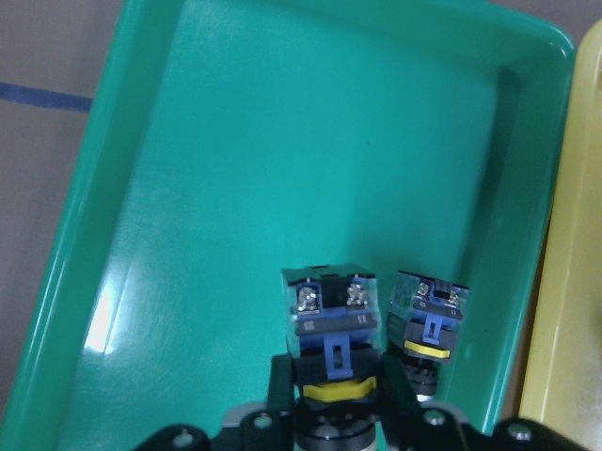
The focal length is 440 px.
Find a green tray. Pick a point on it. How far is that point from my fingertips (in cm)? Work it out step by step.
Where the fingertips would meet: at (335, 382), depth ≈ 16.0 cm
Green tray: at (266, 136), depth ≈ 25.6 cm
Ahead = object depth − fingertip depth = 25.6 − 16.0 = 9.6 cm
Right of the fingertips ≈ -3.3 cm
Down from the fingertips ≈ -11.0 cm
Straight-line distance = √(ahead² + right² + down²) = √(9.6² + (-3.3)² + (-11.0)²) = 15.0 cm
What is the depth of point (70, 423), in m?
0.243
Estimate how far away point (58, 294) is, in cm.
22.4
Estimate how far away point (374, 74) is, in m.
0.262
